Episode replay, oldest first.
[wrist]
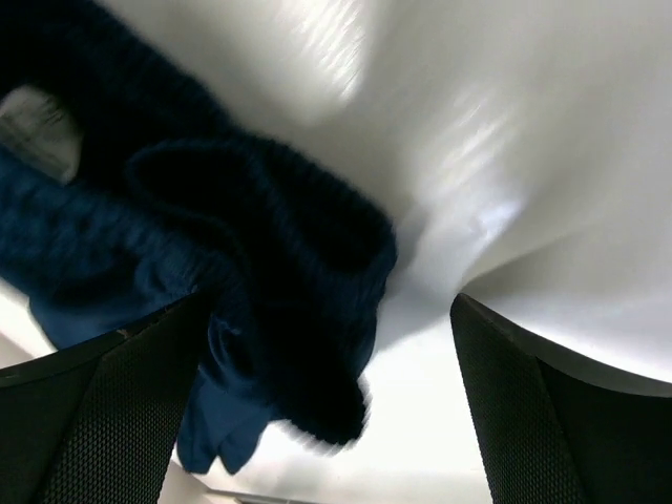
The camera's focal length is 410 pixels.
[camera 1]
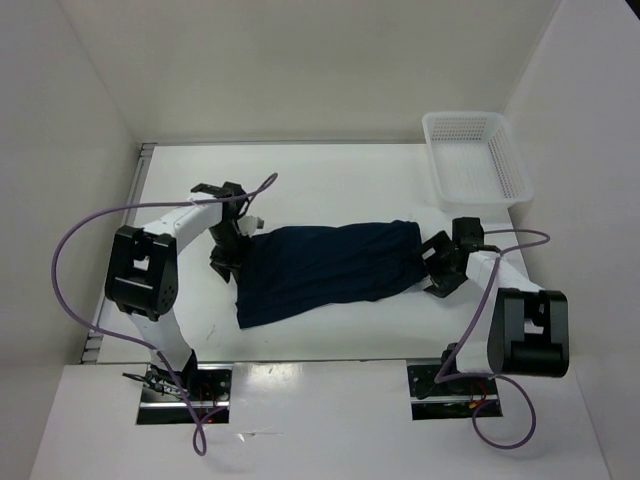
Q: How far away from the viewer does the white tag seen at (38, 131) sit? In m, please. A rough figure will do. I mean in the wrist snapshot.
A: 0.13 meters or so.
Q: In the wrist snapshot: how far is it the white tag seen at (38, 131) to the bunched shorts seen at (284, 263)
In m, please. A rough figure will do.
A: Somewhere around 0.09 meters.
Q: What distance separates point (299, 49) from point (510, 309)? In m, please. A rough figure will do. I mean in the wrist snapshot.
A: approx 0.11 meters
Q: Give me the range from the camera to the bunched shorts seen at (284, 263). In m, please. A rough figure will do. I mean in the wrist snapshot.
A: 0.14 meters, roughly.
